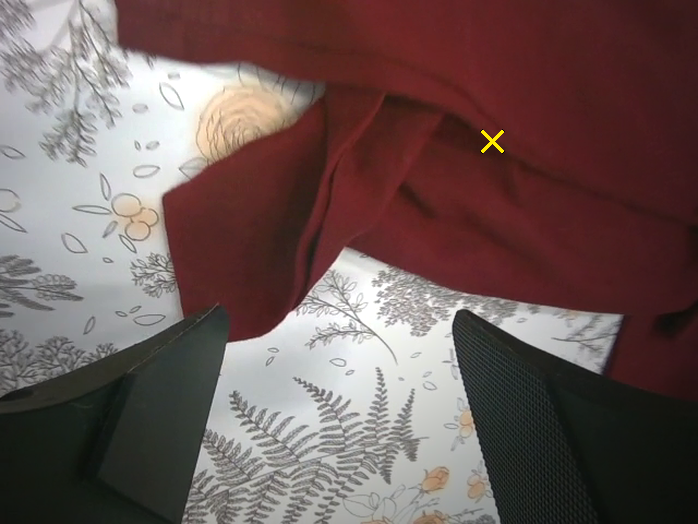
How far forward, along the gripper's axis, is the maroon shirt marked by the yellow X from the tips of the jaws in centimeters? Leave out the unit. 8.6
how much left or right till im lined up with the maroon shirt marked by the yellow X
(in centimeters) right: 7.0
